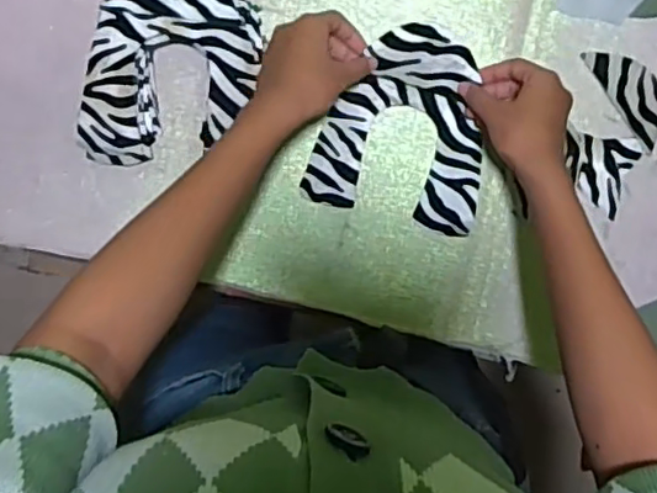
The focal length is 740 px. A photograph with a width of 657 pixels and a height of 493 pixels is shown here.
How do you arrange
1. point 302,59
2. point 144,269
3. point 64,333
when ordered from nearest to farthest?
point 64,333, point 144,269, point 302,59

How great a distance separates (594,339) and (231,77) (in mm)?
356

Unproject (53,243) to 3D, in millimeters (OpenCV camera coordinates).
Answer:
(-250, -3, 684)

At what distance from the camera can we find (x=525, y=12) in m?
0.640

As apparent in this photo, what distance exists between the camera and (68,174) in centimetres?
68.0

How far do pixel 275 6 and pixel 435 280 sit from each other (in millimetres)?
279

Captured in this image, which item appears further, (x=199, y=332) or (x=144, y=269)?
(x=199, y=332)

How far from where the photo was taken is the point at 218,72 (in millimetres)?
621

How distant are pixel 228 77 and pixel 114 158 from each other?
12.2cm

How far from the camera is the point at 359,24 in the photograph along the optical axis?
0.639m

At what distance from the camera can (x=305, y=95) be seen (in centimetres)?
53.2

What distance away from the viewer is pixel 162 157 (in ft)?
2.184

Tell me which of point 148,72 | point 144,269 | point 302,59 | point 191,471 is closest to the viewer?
point 191,471

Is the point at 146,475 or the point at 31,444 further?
the point at 31,444

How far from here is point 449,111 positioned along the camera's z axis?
2.110 feet

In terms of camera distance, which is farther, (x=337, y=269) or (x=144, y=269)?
(x=337, y=269)

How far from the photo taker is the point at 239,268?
0.666 metres

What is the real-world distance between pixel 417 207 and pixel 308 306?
132mm

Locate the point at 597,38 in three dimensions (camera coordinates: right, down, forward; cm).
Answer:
(23.3, -18.0, 63.6)

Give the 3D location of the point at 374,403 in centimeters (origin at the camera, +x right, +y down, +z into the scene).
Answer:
(2.5, 8.5, 40.1)

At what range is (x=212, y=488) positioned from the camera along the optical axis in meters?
0.280

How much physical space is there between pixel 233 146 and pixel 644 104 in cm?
37.3

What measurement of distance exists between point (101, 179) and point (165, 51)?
0.136 meters
